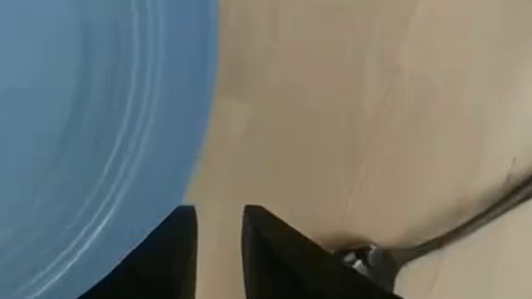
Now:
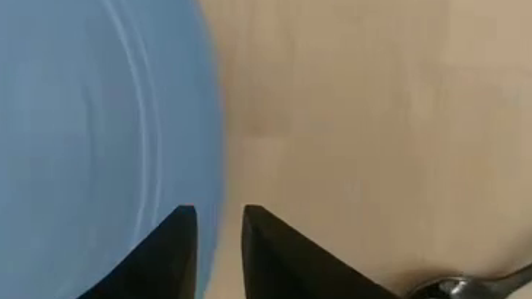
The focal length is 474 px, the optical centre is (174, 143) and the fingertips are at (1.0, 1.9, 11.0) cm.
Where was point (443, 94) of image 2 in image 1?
[391, 92]
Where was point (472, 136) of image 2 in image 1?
[406, 132]
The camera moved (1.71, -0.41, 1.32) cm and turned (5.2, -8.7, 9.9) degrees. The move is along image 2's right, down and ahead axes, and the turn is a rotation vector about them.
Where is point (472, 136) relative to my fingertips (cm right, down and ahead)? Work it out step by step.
In image 1: (406, 132)
Lens distortion: small, but the shift is too small to rely on once the turn is undone
Depth ≈ 15.1 cm
Right of the camera = (x − centre x) × depth / focal length = (472 − 174) × 15.1 / 474 = 9.5 cm
Down from the camera = (y − centre y) × depth / focal length = (136 − 143) × 15.1 / 474 = -0.2 cm
Offset = (right, down, depth) − fingertips = (9.5, -0.2, 15.1) − (1.0, 1.9, 11.0) = (8.5, -2.1, 4.1) cm
Between the fingers? no
